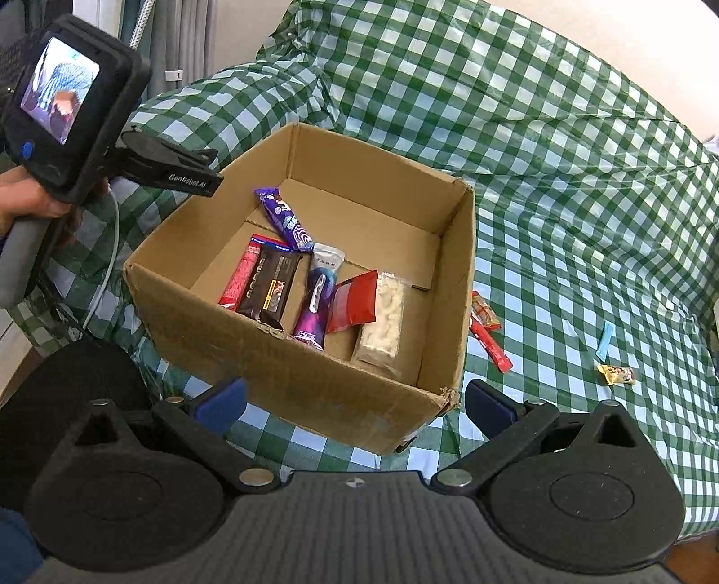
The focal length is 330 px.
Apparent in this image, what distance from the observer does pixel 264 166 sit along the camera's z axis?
0.413 meters

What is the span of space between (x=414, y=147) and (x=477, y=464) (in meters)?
0.694

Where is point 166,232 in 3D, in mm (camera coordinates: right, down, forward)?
(-170, -62, 266)

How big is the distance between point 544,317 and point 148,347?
1.834 feet

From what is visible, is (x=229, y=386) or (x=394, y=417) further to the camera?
(x=394, y=417)

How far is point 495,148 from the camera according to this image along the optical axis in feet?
1.960

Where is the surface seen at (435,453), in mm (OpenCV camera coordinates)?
(82, 157, 315)

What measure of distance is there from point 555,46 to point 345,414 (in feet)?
2.549

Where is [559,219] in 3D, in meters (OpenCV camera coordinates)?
(0.454, -0.181, 0.633)

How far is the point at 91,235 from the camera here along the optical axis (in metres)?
0.232

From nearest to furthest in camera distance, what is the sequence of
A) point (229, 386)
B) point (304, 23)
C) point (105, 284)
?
point (229, 386) < point (105, 284) < point (304, 23)

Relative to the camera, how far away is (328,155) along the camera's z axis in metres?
0.466

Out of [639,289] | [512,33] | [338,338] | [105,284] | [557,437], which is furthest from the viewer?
[639,289]

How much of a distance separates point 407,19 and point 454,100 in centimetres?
20.9

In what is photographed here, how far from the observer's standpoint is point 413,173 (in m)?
0.447

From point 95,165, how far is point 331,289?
0.903ft

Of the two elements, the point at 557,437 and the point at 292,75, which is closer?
the point at 557,437

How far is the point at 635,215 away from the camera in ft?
1.876

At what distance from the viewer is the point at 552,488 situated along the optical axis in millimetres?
48

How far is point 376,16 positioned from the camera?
511mm

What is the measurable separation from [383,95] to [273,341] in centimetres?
60.1

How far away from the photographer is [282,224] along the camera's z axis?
40.7 centimetres

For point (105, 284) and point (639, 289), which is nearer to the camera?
point (105, 284)
